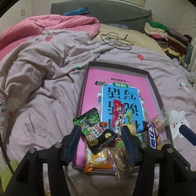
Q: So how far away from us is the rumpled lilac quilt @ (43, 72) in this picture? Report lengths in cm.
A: 25.5 centimeters
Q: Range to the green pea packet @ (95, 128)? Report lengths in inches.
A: 5.8 inches
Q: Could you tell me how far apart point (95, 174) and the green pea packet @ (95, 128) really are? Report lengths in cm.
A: 10.2 centimeters
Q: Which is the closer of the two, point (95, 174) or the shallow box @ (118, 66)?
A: Point (95, 174)
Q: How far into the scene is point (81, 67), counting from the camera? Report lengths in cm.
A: 28.9 centimeters
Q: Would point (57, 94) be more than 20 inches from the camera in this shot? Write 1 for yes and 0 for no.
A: 0
